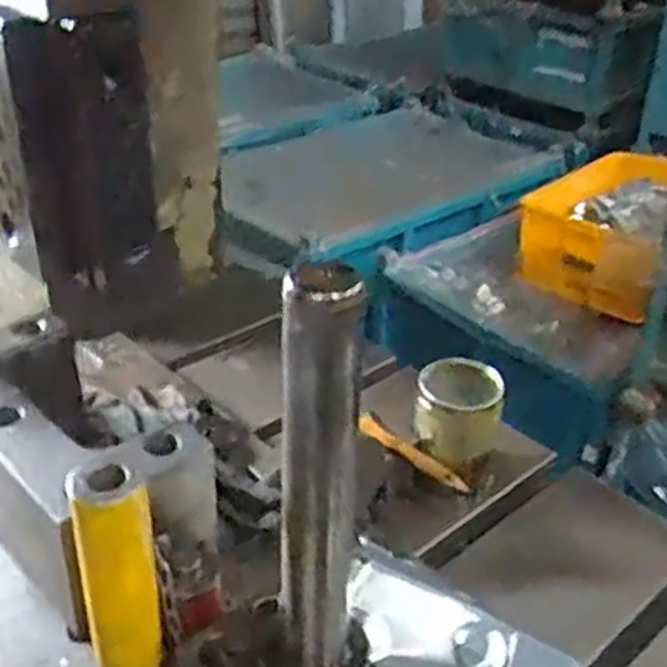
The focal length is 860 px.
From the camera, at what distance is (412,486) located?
32.90 inches

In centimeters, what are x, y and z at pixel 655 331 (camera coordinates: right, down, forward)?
(63.8, -0.3, 168.9)

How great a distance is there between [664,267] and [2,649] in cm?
139.5

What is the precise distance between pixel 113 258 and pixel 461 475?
1.406 ft

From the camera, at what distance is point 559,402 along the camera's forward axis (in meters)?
1.95

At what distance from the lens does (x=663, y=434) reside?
5.432 ft

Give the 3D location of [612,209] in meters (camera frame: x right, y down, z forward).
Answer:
(0.746, -0.330, 2.271)

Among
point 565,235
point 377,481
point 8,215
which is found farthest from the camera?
point 565,235

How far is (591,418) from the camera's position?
1899 millimetres

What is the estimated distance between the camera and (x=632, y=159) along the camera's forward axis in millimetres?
2275

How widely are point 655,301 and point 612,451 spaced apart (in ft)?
1.04

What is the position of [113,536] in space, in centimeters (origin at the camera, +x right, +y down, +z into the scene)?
(-11.3, 10.4, 45.0)

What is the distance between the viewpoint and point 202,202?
110.1cm

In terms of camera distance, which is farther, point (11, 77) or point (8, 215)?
point (8, 215)

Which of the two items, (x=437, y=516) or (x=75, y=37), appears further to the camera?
(x=437, y=516)

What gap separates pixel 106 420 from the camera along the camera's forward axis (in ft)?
2.65

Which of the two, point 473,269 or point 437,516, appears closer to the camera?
point 437,516

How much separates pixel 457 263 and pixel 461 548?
1.46 meters

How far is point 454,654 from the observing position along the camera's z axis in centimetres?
62.6

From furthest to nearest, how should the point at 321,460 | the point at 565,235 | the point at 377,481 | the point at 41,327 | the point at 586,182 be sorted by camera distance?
the point at 586,182 → the point at 565,235 → the point at 377,481 → the point at 41,327 → the point at 321,460

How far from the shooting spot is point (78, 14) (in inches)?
16.47

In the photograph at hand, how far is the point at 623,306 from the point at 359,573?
1.39 metres

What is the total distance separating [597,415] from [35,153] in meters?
1.63
